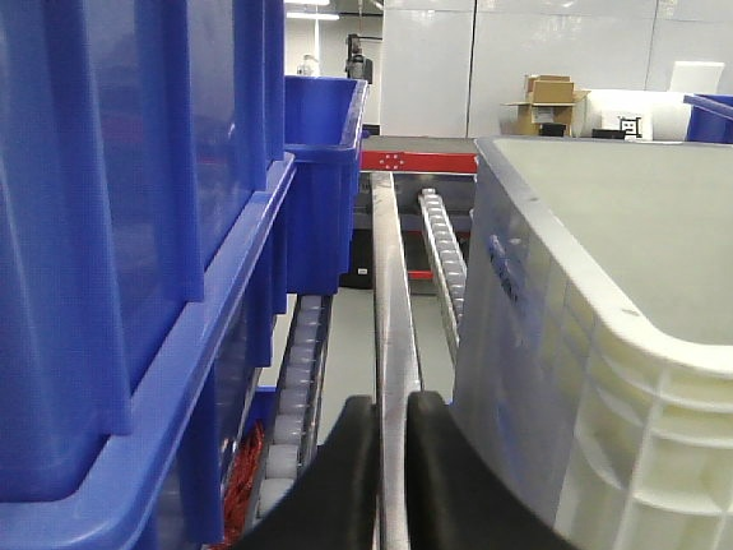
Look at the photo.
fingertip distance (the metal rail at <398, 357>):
15.4 inches
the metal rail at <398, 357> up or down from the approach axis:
down
